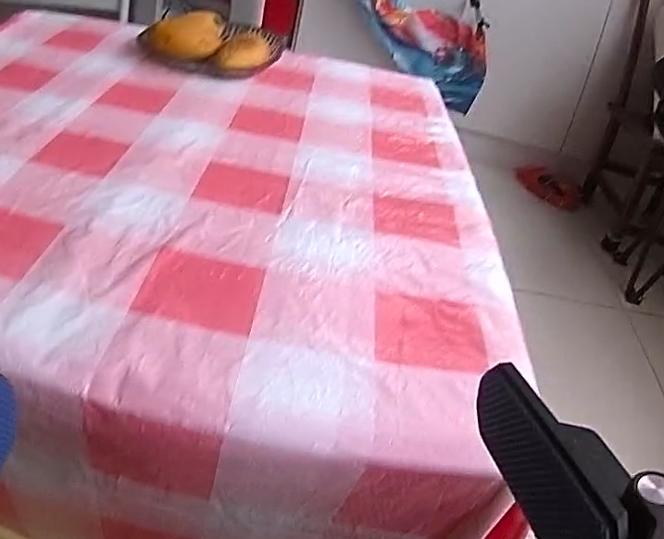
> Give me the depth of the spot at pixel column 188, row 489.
It's roughly 23.5 centimetres from the lens.
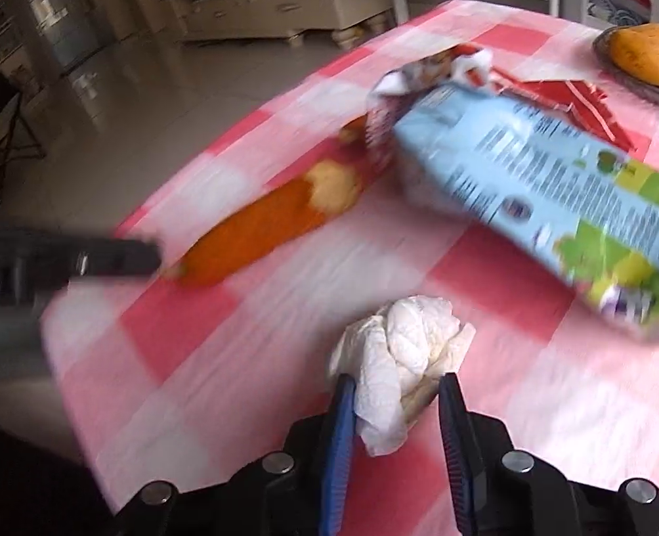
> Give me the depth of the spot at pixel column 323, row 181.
It's roughly 18.0 centimetres from the lens.
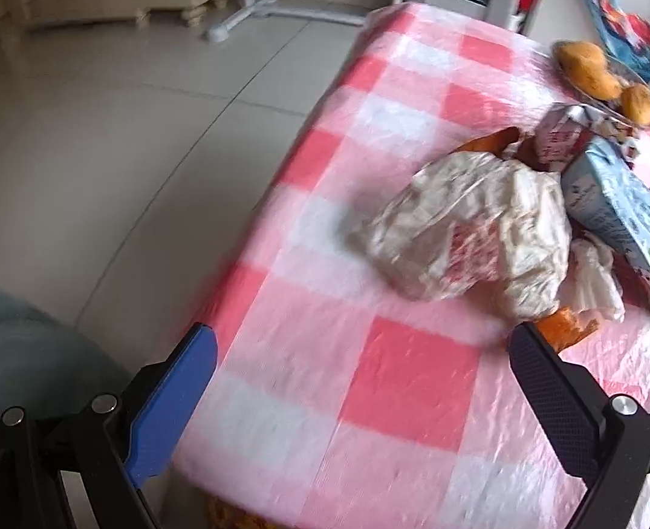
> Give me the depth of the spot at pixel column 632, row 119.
It's roughly 25.7 centimetres from the lens.
